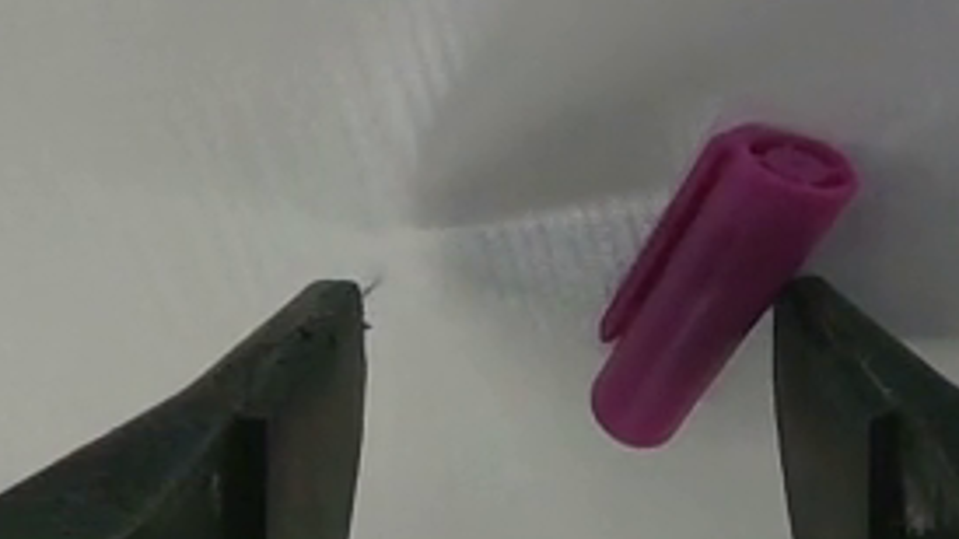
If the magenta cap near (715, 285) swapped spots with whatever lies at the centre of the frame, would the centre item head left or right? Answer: right
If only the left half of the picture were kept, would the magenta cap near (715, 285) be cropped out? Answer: yes
